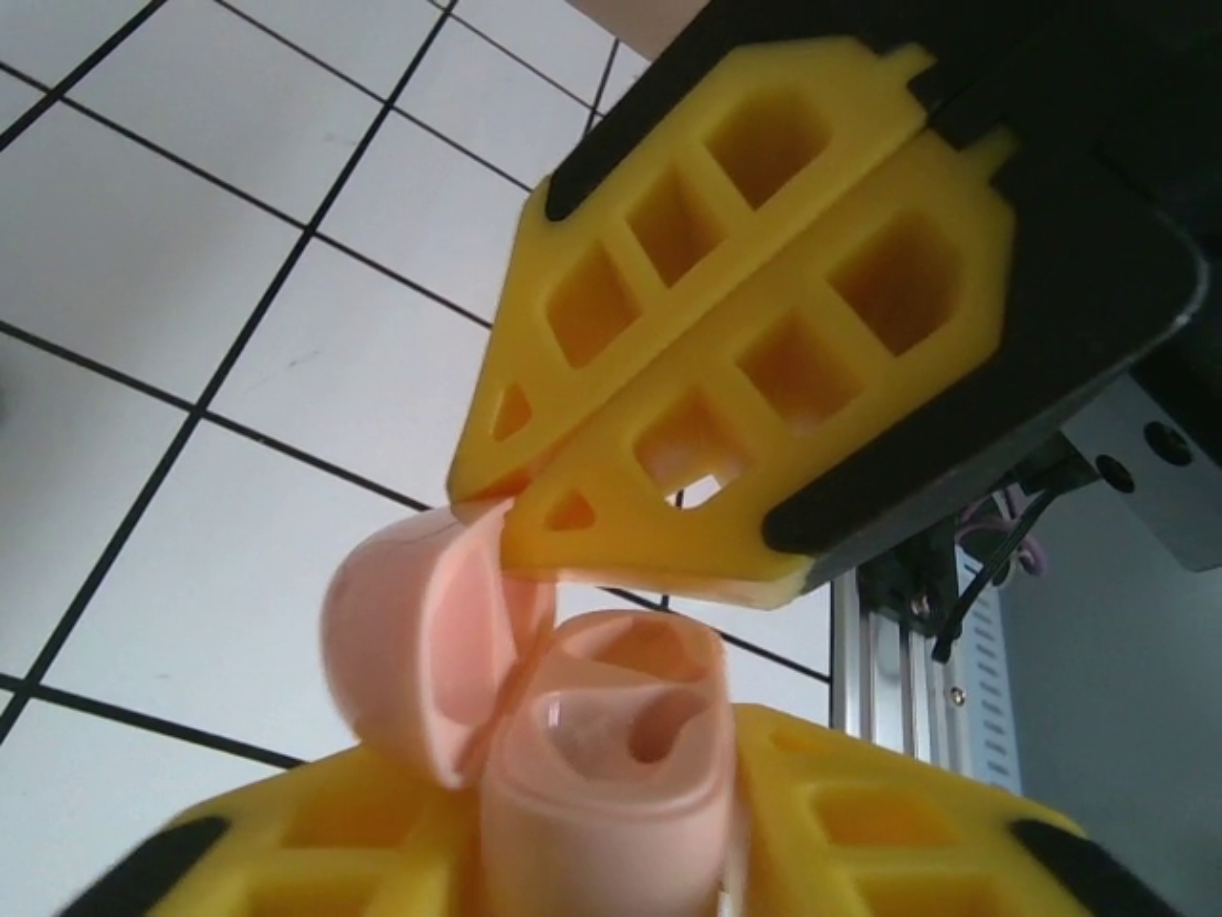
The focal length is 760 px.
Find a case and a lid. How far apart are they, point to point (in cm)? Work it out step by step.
Case: pixel (602, 746), depth ≈ 7.0 cm
Lid: pixel (413, 619), depth ≈ 6.0 cm
Offset across the image ≈ 2.0 cm
Depth offset = 7.0 - 6.0 = 1.0 cm
Distance = sqrt(offset across the image^2 + depth offset^2) = sqrt(2.0^2 + 1.0^2) = 2.2 cm
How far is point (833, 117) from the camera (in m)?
0.069
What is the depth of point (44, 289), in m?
0.254
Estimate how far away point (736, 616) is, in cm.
35.2
